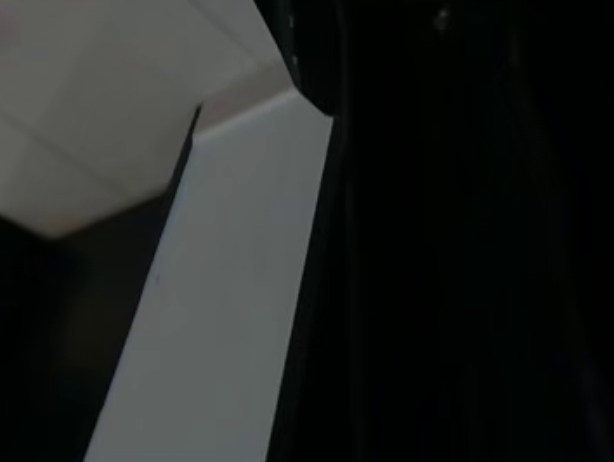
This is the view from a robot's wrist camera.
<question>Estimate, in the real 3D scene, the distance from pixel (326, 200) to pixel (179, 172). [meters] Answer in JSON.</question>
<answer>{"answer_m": 0.291}</answer>
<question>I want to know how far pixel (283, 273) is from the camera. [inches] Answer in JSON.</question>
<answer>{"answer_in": 27.4}</answer>
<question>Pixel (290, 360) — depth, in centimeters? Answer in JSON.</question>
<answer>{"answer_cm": 62.4}</answer>
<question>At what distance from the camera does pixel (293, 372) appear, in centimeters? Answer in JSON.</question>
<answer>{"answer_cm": 61.2}</answer>
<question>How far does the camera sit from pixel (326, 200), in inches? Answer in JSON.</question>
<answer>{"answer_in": 27.9}</answer>
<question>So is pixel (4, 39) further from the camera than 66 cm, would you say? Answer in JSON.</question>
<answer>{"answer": true}</answer>
